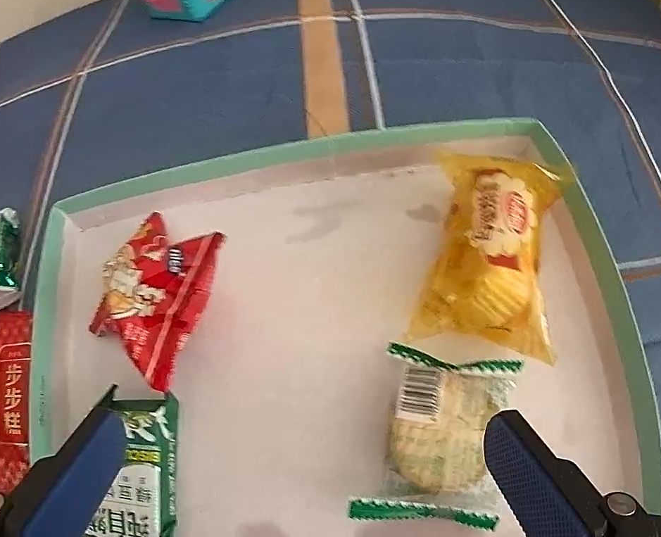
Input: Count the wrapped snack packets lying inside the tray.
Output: There are four wrapped snack packets inside the tray.
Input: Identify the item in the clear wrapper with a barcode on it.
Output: A packaged round cracker or biscuit
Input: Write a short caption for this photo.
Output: Colorful wrapped snacks rest in a green-rimmed white tray on a blue checked cloth.
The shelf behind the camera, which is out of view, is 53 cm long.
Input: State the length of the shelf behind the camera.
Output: The shelf behind the camera is 53 cm long.
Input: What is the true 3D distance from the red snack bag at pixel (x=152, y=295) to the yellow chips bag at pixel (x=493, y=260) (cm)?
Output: 14.2 cm
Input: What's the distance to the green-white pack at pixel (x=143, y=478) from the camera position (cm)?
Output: 15.6 cm
